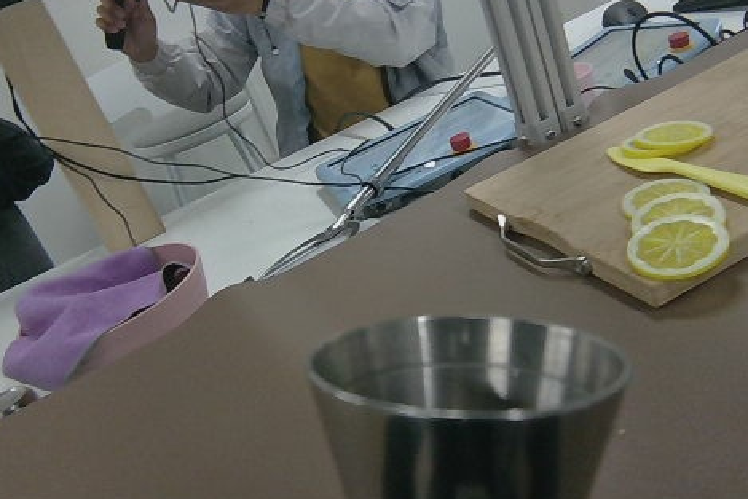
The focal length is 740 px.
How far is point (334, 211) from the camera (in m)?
1.028
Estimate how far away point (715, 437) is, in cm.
33.9
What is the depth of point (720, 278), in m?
0.442
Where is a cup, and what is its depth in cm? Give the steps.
Pixel: (468, 445)
Opposite edges: (332, 455), (603, 455)
Span in pixels = 603 - 332 = 271 px
Physical span ≈ 4.7 cm
Depth = focal length * physical span / span in pixels = 740 * 4.7 / 271 = 12.8 cm
